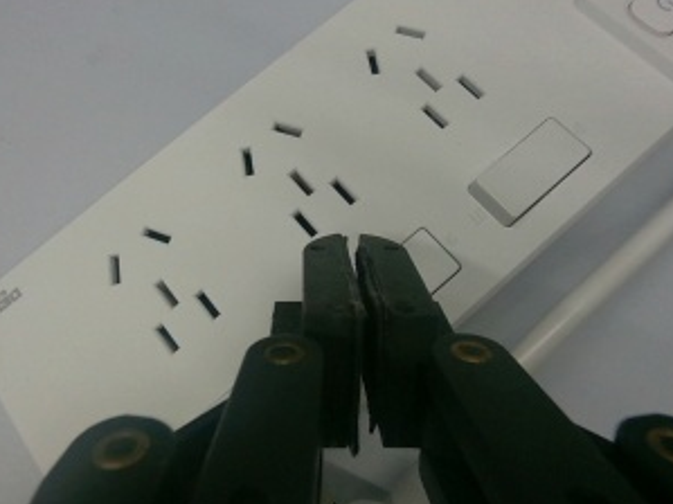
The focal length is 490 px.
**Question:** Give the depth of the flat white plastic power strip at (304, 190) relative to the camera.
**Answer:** About 0.124 metres

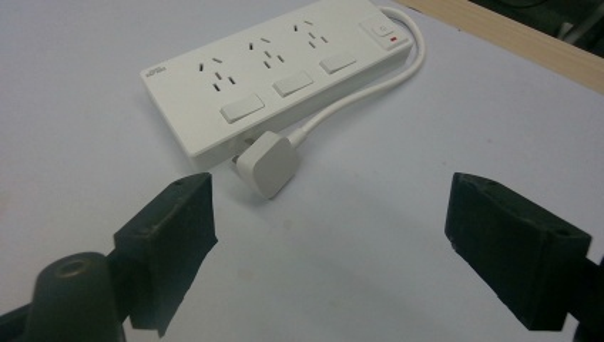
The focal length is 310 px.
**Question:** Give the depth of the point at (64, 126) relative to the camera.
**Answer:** About 0.229 metres

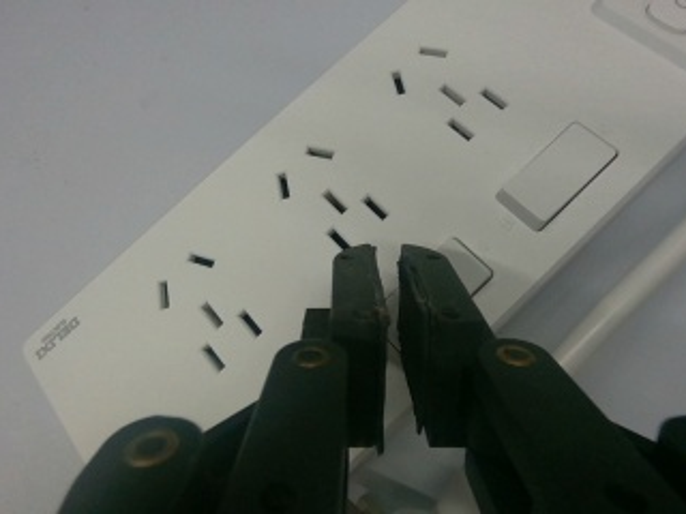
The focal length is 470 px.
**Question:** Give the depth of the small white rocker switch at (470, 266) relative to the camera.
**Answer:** About 0.112 metres

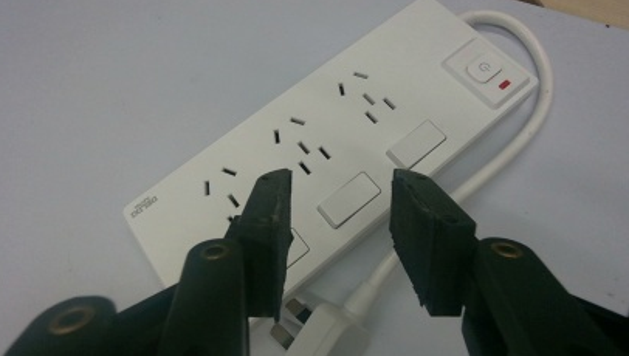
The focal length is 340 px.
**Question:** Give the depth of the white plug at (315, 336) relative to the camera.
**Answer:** About 0.134 metres

